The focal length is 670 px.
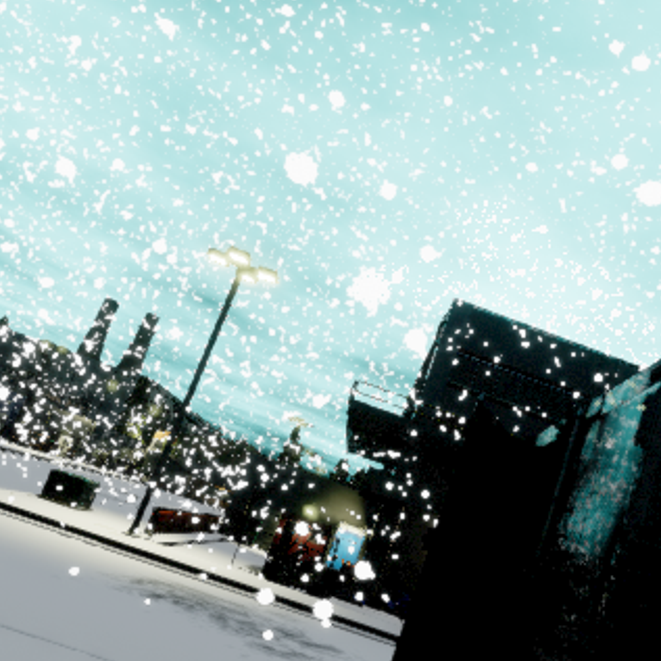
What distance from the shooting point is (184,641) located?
11.1m

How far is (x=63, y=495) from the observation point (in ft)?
80.7

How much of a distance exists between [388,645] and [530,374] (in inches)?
708

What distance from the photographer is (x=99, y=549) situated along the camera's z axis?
61.2ft

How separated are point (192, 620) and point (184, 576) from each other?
230 inches

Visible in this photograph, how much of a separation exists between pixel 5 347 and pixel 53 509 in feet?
190

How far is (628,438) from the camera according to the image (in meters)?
2.86

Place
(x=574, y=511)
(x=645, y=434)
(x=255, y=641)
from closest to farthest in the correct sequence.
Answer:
(x=645, y=434) → (x=574, y=511) → (x=255, y=641)

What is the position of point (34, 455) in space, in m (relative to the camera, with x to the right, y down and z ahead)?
(-24.27, 11.03, 58.67)

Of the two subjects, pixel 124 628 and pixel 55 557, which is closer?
pixel 124 628

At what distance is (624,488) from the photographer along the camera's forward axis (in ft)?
8.74

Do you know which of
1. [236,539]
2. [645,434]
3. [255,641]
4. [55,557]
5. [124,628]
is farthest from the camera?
[236,539]

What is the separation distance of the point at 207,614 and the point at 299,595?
700 centimetres

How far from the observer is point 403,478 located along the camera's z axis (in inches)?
1209

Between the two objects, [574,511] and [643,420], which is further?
[574,511]

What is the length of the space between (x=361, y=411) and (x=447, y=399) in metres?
5.46

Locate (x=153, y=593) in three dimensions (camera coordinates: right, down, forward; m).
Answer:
(-3.84, 5.88, 14.65)

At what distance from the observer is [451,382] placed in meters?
32.2

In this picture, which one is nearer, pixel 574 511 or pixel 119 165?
pixel 574 511

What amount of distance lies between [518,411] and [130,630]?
2153cm

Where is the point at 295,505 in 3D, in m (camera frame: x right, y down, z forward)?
(-1.93, 10.42, 38.39)

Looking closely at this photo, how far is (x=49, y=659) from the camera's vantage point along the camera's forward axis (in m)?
7.31

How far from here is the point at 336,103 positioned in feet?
23.5
